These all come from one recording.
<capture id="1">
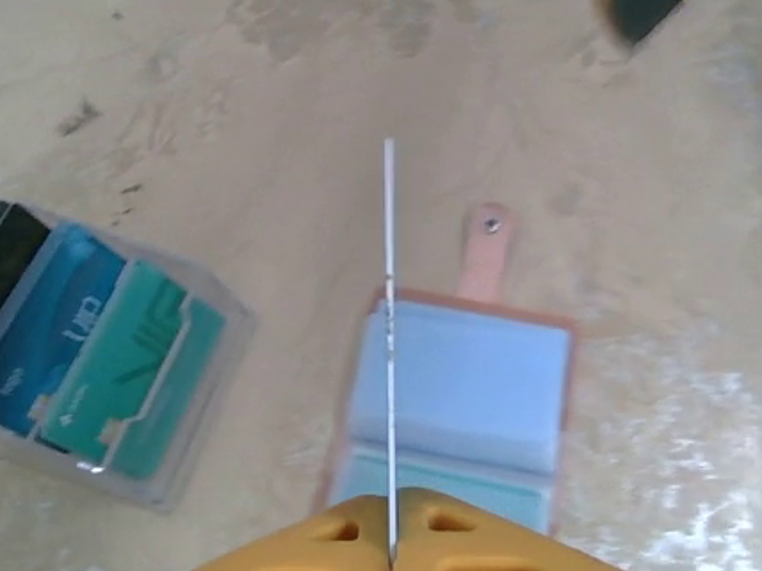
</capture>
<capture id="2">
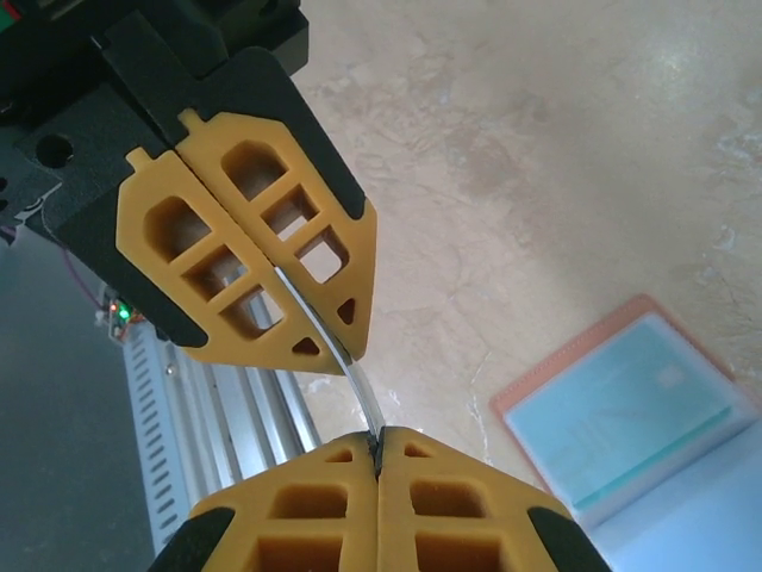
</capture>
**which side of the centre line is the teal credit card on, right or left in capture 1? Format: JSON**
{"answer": "left"}

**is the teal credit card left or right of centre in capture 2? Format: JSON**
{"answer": "right"}

